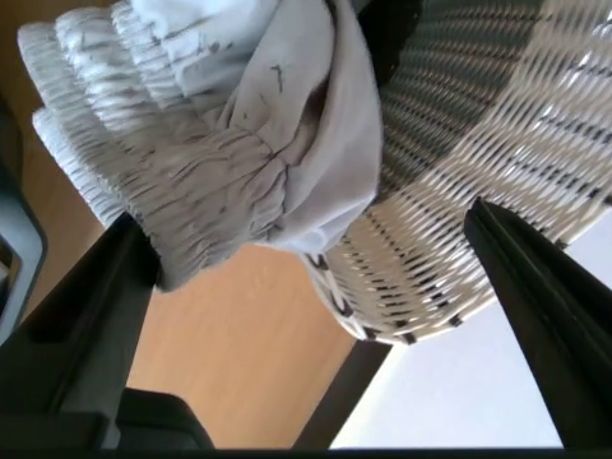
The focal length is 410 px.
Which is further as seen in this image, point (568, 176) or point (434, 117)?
point (434, 117)

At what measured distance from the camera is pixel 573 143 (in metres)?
0.311

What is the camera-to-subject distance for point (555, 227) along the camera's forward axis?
29.8cm

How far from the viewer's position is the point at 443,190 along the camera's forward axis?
1.223ft

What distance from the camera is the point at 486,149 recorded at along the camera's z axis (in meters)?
0.361

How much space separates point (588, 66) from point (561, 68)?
19 millimetres

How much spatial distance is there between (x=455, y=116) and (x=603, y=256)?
36.8 centimetres

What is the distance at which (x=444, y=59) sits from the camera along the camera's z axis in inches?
16.35

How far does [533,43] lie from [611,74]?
68 mm

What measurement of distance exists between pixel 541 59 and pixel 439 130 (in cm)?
9.9

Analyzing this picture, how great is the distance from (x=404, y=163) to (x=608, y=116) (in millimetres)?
166

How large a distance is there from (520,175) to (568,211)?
0.050 metres

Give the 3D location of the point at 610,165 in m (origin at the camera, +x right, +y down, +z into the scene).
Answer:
(0.208, -0.044, 0.289)

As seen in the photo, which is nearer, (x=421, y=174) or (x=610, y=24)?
(x=610, y=24)

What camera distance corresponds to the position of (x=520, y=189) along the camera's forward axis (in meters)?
0.330

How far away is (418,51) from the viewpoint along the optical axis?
44.3 cm

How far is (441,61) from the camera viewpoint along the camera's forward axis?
1.372 feet

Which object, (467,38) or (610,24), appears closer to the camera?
(610,24)

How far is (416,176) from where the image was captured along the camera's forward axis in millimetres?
399

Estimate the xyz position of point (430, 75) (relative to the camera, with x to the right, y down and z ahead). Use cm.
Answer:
(12.7, -15.8, 42.8)

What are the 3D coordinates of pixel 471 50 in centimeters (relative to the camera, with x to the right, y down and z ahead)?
(15.3, -16.7, 38.8)
